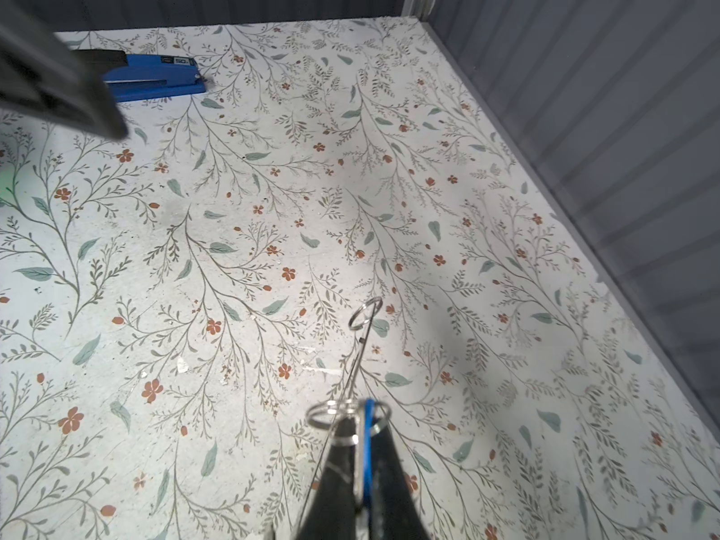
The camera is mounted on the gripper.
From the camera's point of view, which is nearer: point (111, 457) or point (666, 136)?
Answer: Point (111, 457).
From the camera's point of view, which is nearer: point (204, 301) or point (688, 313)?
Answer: Point (204, 301).
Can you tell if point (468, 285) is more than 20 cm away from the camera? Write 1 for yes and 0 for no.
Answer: 1
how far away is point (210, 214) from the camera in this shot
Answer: 37.7 cm.
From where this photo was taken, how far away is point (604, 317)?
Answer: 42.5 cm.
